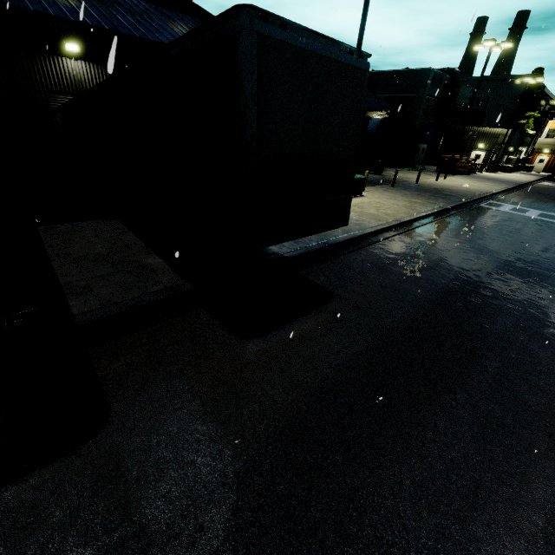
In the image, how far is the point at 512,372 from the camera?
494 cm

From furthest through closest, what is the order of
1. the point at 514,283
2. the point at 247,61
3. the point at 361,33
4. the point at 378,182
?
the point at 378,182 → the point at 361,33 → the point at 514,283 → the point at 247,61

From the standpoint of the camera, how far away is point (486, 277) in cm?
837

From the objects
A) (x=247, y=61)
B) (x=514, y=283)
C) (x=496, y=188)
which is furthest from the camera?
(x=496, y=188)

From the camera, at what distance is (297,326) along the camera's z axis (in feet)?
18.2

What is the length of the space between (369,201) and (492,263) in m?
6.98

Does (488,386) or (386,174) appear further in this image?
(386,174)

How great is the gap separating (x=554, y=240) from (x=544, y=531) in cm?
1405

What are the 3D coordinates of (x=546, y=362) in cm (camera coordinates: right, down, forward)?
(508, 161, 523)

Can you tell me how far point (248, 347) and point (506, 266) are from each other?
931 cm

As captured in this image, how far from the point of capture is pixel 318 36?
383cm

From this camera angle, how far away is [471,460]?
3.52m

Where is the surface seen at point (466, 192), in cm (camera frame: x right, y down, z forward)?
(1365, -612, 2008)

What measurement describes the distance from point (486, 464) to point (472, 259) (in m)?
7.83

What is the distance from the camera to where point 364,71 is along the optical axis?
182 inches

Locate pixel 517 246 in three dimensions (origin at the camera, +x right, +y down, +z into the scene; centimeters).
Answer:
(963, -124, 1115)

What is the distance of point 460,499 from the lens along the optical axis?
312cm

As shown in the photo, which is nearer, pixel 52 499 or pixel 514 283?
pixel 52 499

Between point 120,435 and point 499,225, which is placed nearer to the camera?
point 120,435

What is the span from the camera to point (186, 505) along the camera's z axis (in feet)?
9.41

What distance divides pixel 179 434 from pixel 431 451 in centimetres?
323

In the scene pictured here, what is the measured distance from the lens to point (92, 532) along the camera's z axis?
2625 millimetres

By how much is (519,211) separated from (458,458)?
65.2 ft
